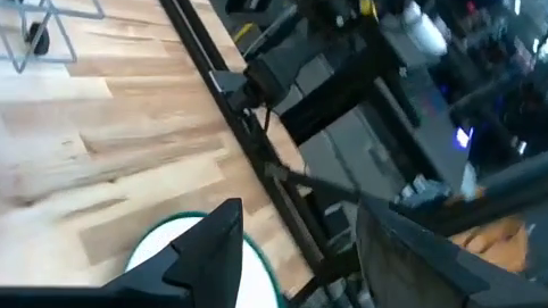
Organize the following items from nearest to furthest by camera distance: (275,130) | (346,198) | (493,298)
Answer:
1. (493,298)
2. (346,198)
3. (275,130)

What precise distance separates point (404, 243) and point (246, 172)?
24.75 inches

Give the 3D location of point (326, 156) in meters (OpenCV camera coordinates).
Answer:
(0.352, 0.016, 2.501)

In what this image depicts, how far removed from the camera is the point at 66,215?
1.373ft

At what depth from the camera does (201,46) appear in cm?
78.4

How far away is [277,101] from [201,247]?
0.632 metres

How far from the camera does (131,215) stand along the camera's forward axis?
1.577ft

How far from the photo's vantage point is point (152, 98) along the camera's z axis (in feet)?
2.019

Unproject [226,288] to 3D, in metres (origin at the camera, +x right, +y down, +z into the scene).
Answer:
(-0.010, 0.029, 0.080)

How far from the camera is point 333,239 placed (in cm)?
74.5

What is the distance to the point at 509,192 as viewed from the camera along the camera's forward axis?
486mm

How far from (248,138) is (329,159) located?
1830mm

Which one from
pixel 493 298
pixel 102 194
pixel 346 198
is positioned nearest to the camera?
pixel 493 298

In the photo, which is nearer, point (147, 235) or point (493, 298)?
point (493, 298)

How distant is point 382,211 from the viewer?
3.68 inches

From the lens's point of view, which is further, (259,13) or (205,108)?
(205,108)

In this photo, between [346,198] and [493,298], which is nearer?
[493,298]

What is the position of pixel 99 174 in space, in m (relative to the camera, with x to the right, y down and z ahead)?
(-0.232, 0.027, 0.476)

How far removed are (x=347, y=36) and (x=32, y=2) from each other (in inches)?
18.32

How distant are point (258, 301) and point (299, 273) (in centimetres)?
15.2

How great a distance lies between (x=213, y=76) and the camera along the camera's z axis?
2.414 ft

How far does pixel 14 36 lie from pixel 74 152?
185mm

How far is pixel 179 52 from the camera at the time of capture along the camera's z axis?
73.0cm
